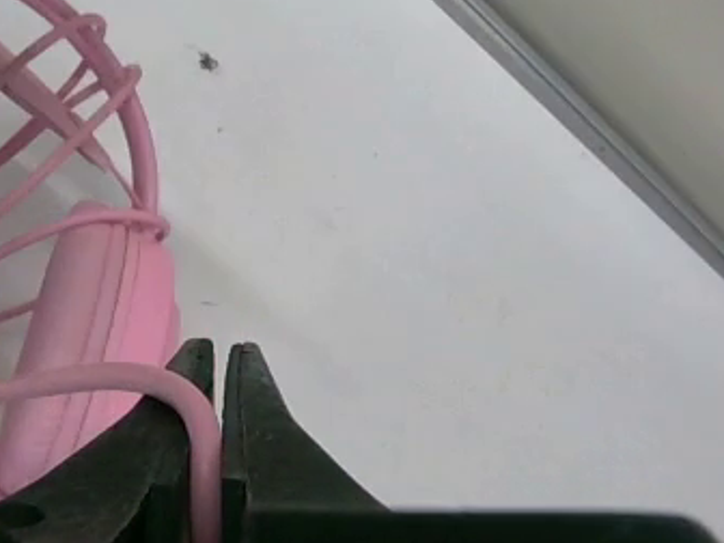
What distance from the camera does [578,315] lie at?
1.801ft

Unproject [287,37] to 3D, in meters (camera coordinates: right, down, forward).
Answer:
(-0.043, -0.132, 0.474)

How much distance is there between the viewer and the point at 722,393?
0.604 meters

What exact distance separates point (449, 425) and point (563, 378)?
9.2 cm

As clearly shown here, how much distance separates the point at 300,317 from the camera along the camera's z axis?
1.457 feet

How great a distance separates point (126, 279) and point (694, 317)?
0.451 m

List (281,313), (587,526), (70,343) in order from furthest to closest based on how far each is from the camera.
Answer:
(281,313) > (70,343) > (587,526)

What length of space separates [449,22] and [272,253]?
0.205 metres

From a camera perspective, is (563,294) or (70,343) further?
(563,294)

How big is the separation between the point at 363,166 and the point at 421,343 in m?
0.105

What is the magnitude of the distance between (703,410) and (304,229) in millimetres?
310

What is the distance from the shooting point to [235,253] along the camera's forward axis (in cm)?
43.1

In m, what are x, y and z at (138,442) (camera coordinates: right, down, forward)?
(-0.025, 0.019, 0.093)

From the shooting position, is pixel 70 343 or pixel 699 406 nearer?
pixel 70 343

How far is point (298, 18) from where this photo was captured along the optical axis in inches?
18.93

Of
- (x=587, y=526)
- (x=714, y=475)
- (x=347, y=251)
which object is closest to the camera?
(x=587, y=526)

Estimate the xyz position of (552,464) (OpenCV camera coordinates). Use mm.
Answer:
(110, 112, 514)

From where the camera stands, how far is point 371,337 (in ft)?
1.524

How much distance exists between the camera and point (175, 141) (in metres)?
0.425

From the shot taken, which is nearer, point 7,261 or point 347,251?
point 7,261

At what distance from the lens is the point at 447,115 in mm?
525

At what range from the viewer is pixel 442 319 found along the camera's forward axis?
0.492 meters

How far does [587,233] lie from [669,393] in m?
0.117
